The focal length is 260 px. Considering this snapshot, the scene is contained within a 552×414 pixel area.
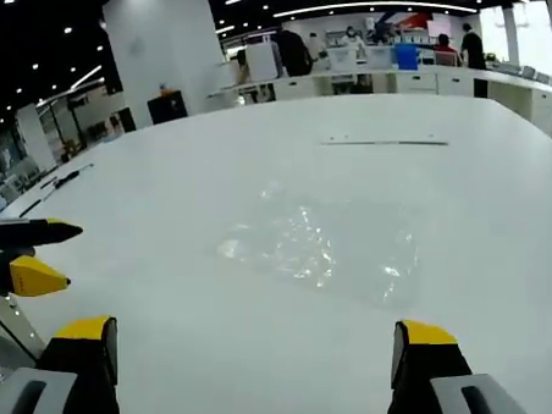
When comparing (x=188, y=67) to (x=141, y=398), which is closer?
(x=141, y=398)

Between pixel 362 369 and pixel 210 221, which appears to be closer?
pixel 362 369

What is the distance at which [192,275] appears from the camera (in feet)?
0.938

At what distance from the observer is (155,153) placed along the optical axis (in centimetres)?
81.3

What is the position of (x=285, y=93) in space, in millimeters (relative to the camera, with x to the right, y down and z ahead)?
(96, -1023, 2175)

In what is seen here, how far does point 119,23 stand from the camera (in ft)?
6.290

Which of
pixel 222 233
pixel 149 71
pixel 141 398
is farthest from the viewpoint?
pixel 149 71

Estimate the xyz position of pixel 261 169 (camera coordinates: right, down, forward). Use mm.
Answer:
(-28, -75, 510)

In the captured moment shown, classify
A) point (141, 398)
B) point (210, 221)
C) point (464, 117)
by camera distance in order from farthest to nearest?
1. point (464, 117)
2. point (210, 221)
3. point (141, 398)

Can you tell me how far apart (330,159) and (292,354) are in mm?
384

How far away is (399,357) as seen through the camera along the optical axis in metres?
0.076

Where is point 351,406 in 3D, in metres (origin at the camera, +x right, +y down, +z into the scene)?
(0.057, 0.143, 0.139)

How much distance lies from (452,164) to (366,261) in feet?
0.975

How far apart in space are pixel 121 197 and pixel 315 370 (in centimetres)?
55.9

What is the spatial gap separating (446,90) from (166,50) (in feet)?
8.663

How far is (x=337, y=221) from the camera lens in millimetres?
326

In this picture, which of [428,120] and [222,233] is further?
[428,120]

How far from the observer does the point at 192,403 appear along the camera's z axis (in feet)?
0.505

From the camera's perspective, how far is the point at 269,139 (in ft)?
2.174

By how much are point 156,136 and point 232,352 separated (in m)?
1.127

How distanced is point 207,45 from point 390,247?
2.949 metres

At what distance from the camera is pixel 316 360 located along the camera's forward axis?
0.179 meters

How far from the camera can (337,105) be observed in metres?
0.892
